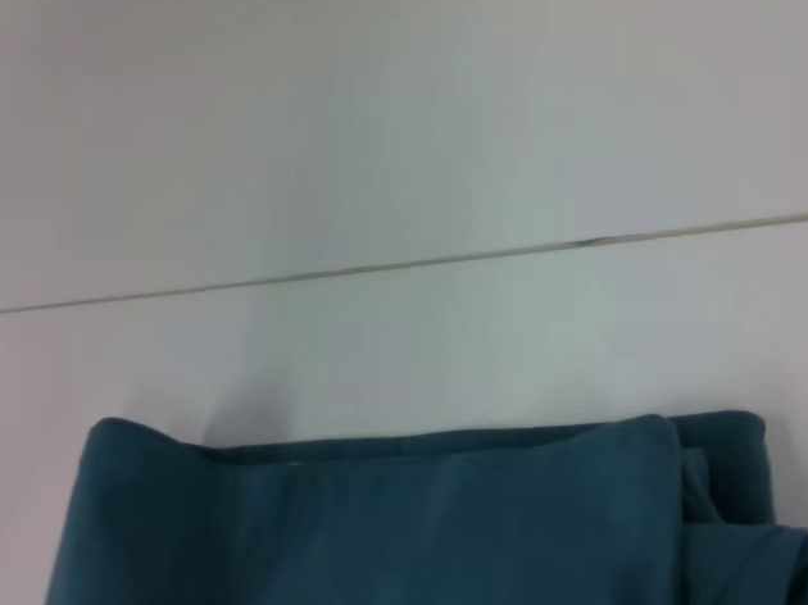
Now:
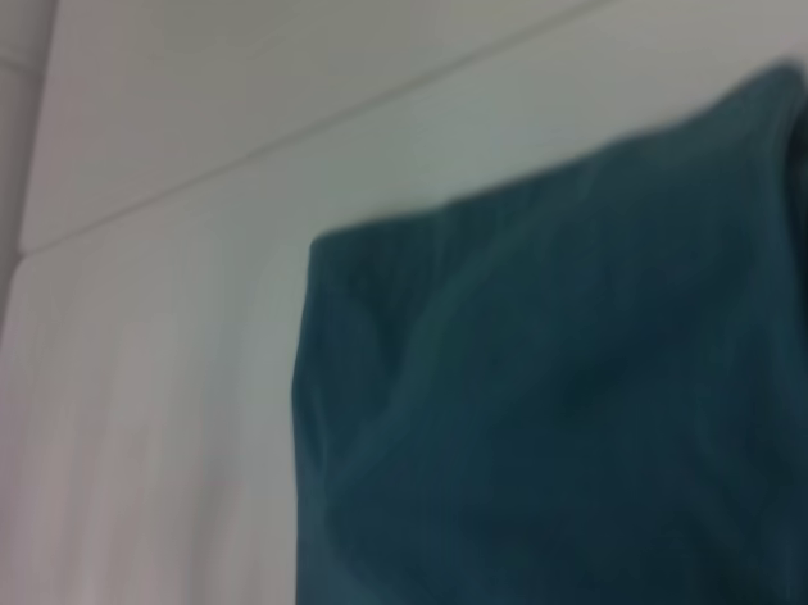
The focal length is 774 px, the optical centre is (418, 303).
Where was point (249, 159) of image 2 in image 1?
[65, 312]
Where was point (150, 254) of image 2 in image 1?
out of view
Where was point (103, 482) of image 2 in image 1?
out of view
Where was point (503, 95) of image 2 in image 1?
[401, 330]
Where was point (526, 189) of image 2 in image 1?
[415, 445]
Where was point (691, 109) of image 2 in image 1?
[613, 409]
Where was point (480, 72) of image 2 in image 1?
[378, 297]
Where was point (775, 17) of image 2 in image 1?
[707, 338]
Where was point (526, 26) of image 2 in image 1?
[437, 265]
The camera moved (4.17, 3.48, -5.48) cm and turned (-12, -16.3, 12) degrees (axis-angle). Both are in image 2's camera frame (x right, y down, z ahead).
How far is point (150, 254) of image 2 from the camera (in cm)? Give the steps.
Match in image 1: out of view, so can't triangulate
Depth ~ 58.8 cm
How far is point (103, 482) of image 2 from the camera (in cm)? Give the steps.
Match in image 1: out of view, so can't triangulate
Depth ~ 55.7 cm
